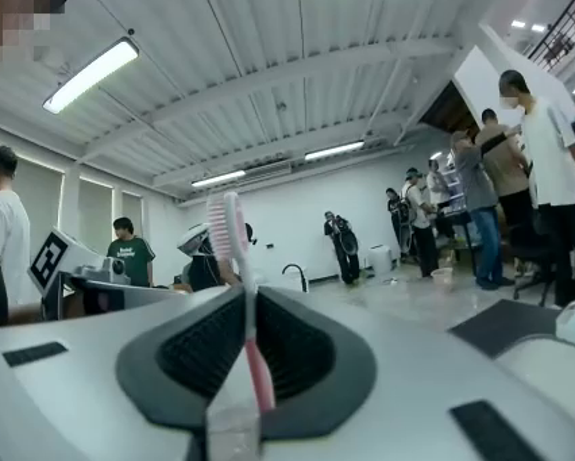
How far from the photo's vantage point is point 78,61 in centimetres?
79.0

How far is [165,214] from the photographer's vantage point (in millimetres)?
4002

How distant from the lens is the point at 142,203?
3.51 m

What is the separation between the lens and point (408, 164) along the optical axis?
4345 millimetres

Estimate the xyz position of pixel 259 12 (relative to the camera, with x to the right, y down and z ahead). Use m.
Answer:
(-0.147, -1.748, 1.069)

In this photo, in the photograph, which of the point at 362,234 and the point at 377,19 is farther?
the point at 362,234

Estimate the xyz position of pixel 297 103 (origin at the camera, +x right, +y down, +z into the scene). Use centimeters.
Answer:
(19.6, -176.1, 251.7)

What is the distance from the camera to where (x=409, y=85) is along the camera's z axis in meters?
2.53

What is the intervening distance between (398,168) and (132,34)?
16.947 ft

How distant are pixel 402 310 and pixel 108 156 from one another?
15.131ft

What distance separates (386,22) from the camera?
4.458ft

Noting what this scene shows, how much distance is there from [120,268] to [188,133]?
9.795 ft

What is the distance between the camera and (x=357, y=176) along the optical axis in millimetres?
4401

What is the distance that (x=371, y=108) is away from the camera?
3.06 metres

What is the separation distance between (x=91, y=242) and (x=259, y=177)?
3416mm

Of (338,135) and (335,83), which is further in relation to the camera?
(338,135)

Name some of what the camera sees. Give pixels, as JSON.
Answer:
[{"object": "pink toothbrush", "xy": [261, 377]}]

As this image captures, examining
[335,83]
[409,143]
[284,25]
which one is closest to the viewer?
[284,25]
